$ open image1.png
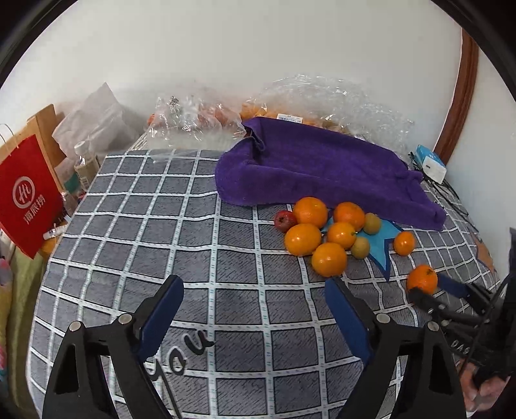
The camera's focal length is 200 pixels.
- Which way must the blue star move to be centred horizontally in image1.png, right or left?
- left
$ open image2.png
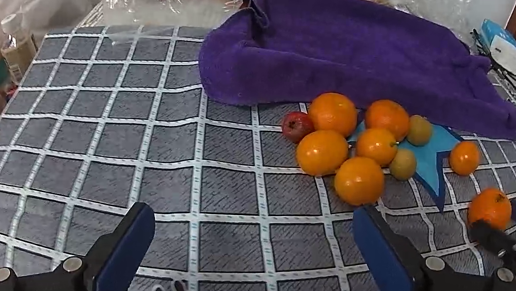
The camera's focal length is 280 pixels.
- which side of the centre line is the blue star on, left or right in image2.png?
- right
